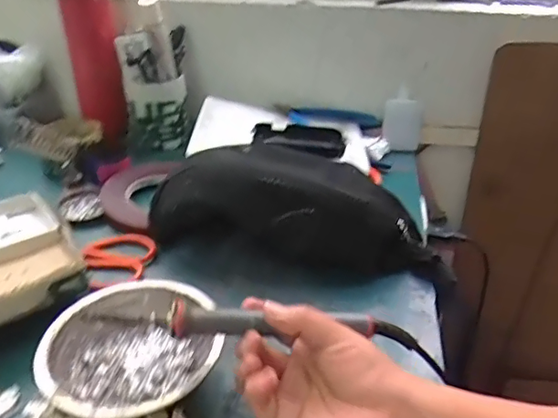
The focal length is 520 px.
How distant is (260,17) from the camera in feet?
2.252

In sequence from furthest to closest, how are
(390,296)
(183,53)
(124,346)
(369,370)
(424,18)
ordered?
(183,53) > (424,18) > (390,296) > (124,346) > (369,370)

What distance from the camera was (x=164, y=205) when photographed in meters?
0.509

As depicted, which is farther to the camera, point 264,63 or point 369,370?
point 264,63

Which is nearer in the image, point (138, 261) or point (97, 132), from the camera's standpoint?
point (138, 261)

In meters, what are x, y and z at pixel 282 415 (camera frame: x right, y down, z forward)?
(0.002, 0.132, 0.334)

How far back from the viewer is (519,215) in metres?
0.759

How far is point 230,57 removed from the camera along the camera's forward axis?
753 millimetres

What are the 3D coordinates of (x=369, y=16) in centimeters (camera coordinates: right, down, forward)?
(11.2, -23.8, 64.9)

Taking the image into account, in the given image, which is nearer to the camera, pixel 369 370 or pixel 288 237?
pixel 369 370

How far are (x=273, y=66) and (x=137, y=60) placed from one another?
19.1 centimetres

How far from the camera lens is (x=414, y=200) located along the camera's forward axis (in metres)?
0.658

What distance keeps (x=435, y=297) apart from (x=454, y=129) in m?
0.306

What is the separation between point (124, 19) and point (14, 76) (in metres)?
0.171

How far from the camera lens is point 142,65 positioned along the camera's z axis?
672 mm

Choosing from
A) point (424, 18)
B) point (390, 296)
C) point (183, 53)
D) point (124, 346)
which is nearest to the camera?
point (124, 346)

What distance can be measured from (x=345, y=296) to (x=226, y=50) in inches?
16.46

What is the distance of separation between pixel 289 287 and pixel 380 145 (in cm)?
27.2

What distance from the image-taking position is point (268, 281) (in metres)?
0.510

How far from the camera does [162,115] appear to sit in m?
0.698

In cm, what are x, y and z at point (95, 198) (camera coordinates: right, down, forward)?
(-21.3, -1.2, 61.1)

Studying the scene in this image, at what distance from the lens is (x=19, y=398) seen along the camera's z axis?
1.283ft

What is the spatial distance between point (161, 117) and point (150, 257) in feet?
0.797
